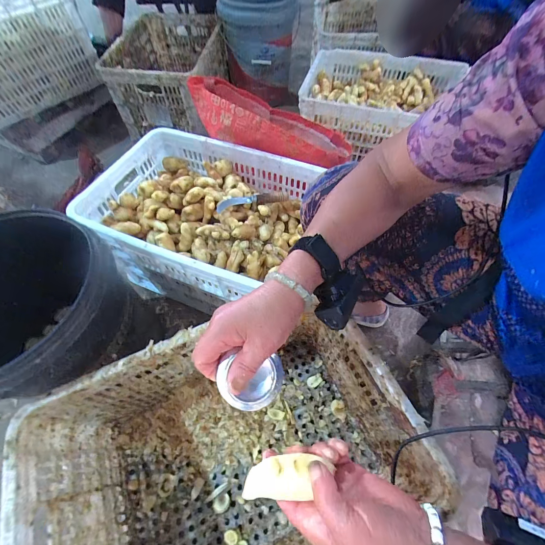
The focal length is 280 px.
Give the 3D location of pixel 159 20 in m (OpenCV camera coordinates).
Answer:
(-0.446, -0.995, 1.089)

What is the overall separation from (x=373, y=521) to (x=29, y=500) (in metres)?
0.438

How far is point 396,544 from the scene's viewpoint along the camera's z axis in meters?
0.198

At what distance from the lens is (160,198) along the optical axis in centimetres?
66.5

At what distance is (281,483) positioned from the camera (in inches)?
9.62

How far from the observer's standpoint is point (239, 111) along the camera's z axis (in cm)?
65.6

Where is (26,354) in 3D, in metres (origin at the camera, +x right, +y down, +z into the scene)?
(-0.324, 0.108, 0.364)

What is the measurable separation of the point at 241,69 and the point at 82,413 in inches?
49.88

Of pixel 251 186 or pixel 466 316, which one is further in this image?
pixel 251 186

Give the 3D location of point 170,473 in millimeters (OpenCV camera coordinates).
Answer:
(-212, 418, 574)

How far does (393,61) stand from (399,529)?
1.304m

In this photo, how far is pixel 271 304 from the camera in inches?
10.17

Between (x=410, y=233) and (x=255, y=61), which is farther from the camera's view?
(x=255, y=61)

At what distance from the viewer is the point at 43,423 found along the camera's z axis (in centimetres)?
42.4

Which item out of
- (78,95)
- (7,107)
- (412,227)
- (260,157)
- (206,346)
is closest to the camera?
(206,346)

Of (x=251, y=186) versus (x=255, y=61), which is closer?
(x=251, y=186)

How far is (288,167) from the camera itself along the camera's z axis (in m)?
0.679

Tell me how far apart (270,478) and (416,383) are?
0.533 metres

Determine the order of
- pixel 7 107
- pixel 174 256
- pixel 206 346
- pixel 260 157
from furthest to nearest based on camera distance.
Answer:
pixel 7 107 → pixel 260 157 → pixel 174 256 → pixel 206 346

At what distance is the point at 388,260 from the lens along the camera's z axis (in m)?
0.414

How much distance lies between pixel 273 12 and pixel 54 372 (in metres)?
1.297

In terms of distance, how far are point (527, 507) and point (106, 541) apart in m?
0.607

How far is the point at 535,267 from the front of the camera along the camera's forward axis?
0.239m
